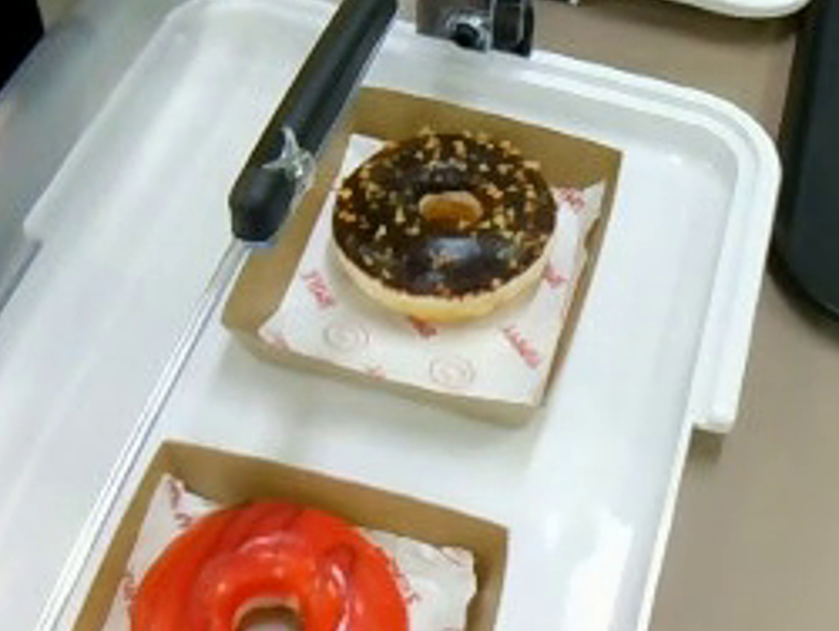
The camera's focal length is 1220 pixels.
To place the crumb-topped chocolate donut @ (444, 216) at the red-glazed donut @ (250, 558), the robot would have to move it horizontally to the left in the image.
Looking at the image, the red-glazed donut @ (250, 558) is positioned relative to the crumb-topped chocolate donut @ (444, 216) in this vertical direction: down.
